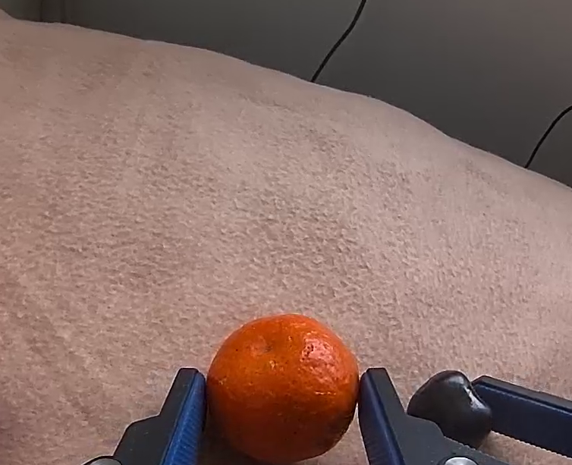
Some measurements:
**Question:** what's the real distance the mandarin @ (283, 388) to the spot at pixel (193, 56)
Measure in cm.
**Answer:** 19.6cm

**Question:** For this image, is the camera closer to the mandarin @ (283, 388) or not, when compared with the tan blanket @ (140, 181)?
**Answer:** yep

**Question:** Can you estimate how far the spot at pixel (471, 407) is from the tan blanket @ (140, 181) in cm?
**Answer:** 13.7cm

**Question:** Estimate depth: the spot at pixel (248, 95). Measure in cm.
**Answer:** 22.6cm

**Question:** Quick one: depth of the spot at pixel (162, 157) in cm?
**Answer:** 17.9cm

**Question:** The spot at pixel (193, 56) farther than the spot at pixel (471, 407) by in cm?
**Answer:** 11.5cm

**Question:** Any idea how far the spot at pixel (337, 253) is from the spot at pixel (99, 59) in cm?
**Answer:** 15.4cm

